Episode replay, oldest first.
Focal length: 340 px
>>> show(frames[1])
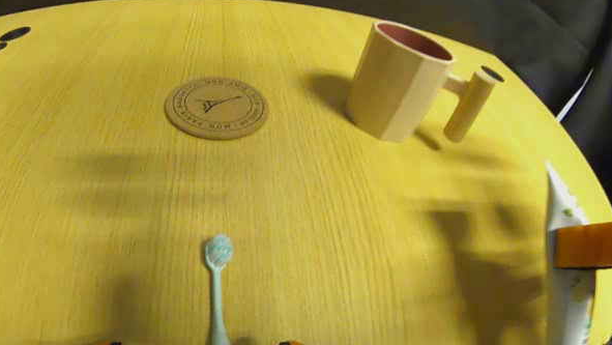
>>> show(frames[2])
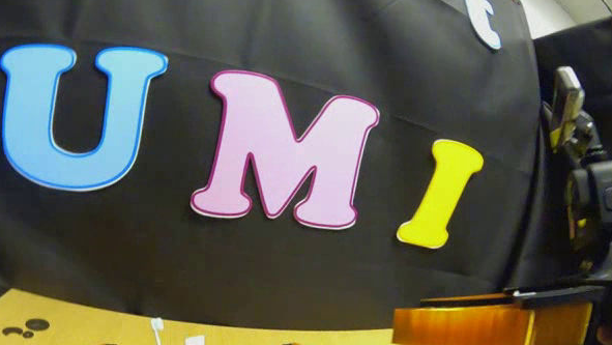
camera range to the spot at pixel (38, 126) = 18.2 in.
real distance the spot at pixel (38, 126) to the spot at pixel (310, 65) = 21.6 in.
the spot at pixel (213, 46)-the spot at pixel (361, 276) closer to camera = The spot at pixel (213, 46).
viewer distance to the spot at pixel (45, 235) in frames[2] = 20.2 in.
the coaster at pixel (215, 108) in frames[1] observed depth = 11.7 in.
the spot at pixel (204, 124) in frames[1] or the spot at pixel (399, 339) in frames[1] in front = The spot at pixel (399, 339) in frames[1].
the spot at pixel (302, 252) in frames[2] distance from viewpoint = 28.1 in.
